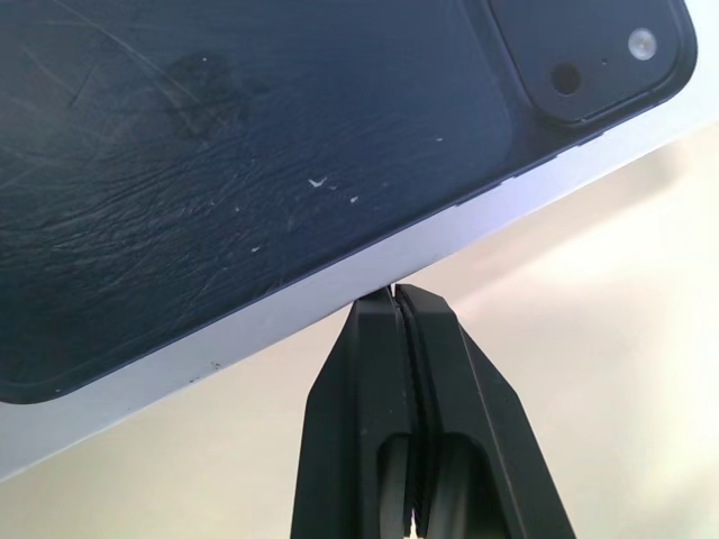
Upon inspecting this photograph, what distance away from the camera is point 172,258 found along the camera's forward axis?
0.082 meters

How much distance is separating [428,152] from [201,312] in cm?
5.4

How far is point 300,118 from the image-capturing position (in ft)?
0.279

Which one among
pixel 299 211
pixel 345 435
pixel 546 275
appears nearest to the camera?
pixel 345 435

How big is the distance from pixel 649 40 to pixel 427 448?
0.321ft

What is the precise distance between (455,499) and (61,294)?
7.5 centimetres

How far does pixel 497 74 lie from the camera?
91 mm

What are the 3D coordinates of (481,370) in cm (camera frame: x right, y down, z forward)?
(2.1, 1.6, 7.2)

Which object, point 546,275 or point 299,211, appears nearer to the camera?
point 299,211

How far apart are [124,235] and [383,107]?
5.5cm

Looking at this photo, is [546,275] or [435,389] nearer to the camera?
[435,389]

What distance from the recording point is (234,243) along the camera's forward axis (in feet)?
0.274

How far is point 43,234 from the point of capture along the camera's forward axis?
79mm

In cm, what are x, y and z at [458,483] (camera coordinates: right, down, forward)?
(1.4, 2.9, 6.0)

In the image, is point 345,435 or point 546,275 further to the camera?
point 546,275

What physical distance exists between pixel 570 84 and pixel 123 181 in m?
0.092

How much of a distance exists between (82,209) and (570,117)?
0.098 meters

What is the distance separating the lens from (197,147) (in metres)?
0.082

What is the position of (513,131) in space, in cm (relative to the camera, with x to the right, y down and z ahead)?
(3.3, -2.8, 9.1)

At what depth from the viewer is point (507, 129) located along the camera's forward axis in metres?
0.091

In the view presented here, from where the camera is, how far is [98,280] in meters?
0.081

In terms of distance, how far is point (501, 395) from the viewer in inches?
2.66

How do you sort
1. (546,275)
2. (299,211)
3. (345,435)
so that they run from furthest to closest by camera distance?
1. (546,275)
2. (299,211)
3. (345,435)
